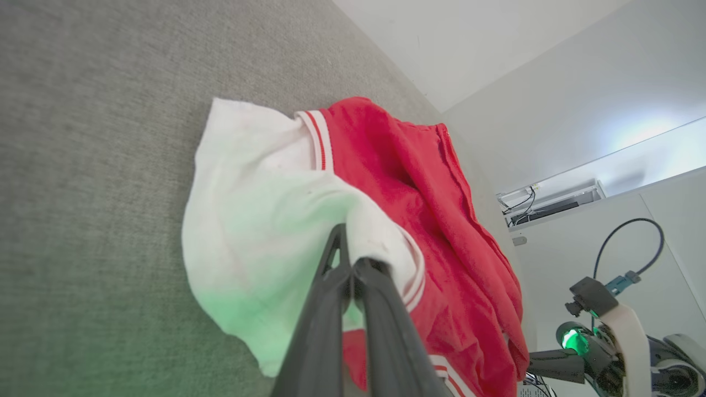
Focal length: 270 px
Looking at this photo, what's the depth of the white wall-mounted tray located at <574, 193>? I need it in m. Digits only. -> 1.365
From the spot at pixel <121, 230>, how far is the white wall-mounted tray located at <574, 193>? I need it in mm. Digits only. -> 1768
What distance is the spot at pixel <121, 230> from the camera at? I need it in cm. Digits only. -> 9.6
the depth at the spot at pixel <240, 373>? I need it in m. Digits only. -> 0.112
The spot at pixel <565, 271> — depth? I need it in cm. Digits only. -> 104.5
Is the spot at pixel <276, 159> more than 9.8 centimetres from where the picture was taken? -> Yep.
